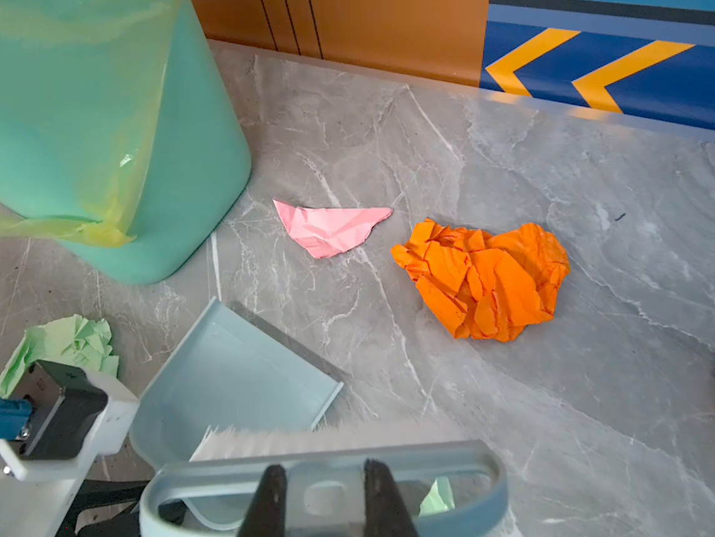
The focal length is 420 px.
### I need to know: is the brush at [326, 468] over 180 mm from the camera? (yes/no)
No

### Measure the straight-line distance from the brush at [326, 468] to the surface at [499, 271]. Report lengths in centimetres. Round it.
25 cm

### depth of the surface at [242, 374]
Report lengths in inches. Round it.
13 in

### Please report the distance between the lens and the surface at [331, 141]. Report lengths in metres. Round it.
0.43 m

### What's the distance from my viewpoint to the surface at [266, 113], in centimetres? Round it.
47 cm

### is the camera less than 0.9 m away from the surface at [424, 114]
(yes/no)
Yes

